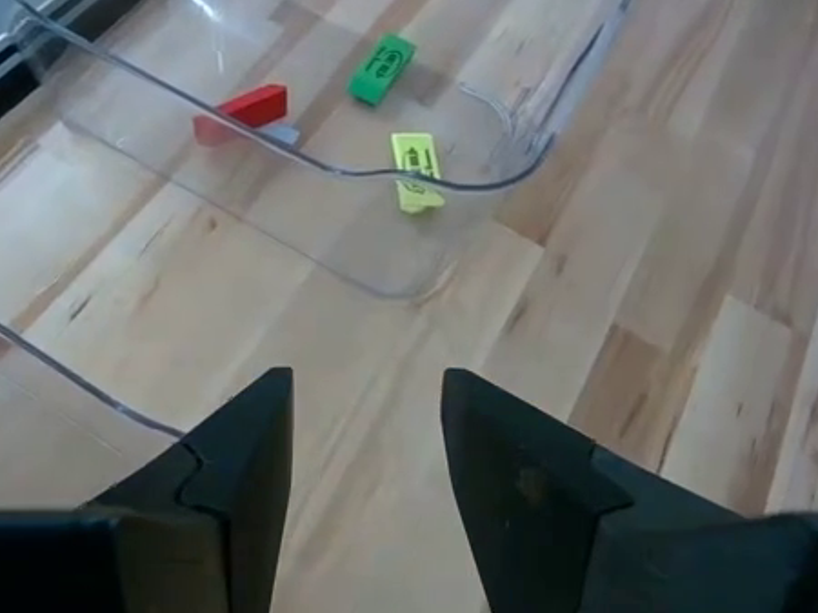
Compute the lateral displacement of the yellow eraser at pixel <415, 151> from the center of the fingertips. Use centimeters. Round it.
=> 4 cm to the right.
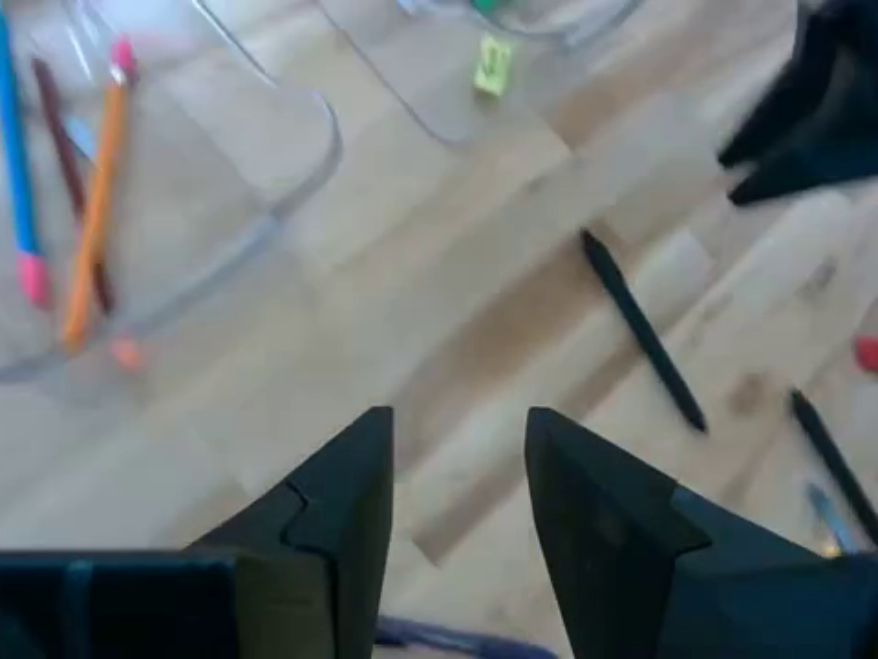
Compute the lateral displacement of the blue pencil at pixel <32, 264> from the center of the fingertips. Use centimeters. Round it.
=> 20 cm to the left.
